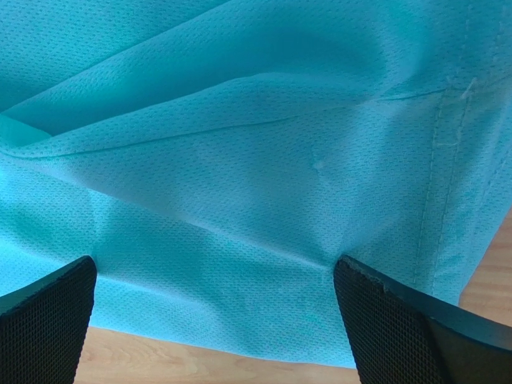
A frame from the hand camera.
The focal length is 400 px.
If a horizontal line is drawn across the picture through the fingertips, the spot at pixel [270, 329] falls below it.
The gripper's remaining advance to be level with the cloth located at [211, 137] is 1.6 centimeters.
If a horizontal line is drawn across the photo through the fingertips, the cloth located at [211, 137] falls above it.
